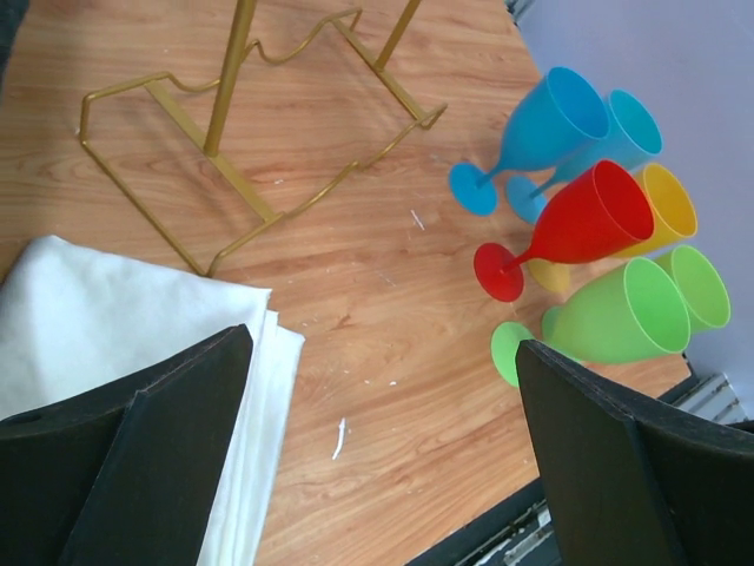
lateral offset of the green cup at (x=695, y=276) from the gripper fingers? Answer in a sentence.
The lateral move that lines the hand up with the green cup at (x=695, y=276) is 29.9 centimeters right.
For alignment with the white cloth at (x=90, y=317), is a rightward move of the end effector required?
no
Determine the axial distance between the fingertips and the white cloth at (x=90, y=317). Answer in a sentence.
The remaining forward travel before the fingers are even with the white cloth at (x=90, y=317) is 9.8 centimeters.
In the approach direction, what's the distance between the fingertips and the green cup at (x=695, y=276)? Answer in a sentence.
The fingertips would draw level with the green cup at (x=695, y=276) after a forward move of 21.8 centimeters.
